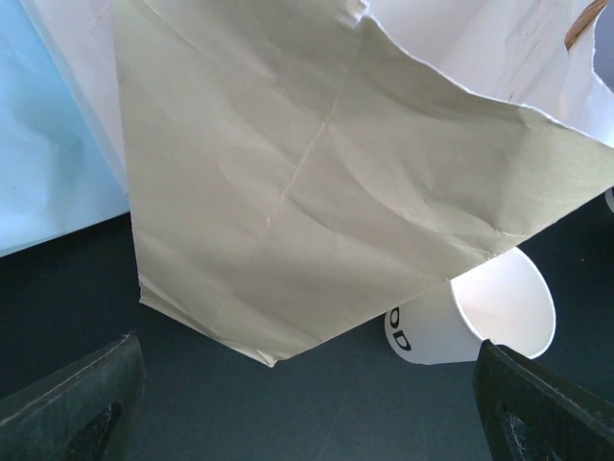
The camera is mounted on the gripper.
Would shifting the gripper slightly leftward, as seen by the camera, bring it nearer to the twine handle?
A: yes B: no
B
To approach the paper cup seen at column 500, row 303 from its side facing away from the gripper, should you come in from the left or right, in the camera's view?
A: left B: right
B
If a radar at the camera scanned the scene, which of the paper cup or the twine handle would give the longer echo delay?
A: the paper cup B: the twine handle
A
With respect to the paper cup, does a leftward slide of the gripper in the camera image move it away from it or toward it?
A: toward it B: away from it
B
